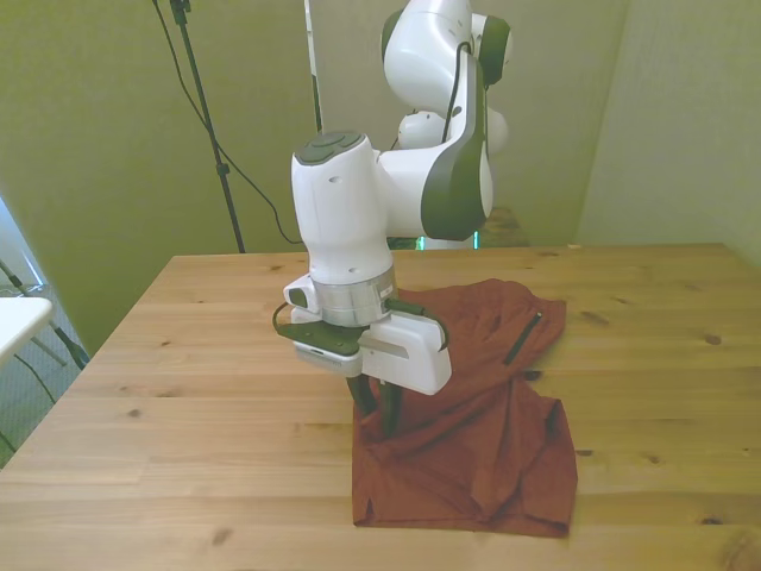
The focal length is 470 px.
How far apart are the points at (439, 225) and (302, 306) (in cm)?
17.2
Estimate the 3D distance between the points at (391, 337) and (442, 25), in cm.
40.0
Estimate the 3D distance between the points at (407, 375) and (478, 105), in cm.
30.5
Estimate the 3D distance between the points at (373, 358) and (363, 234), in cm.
14.3
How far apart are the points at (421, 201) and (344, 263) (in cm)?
10.1
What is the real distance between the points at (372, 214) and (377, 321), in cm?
11.1
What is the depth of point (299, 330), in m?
0.566
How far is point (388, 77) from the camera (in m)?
0.622
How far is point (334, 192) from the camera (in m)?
0.414
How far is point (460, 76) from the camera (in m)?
0.542
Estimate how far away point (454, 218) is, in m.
0.463
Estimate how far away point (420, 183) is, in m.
0.467
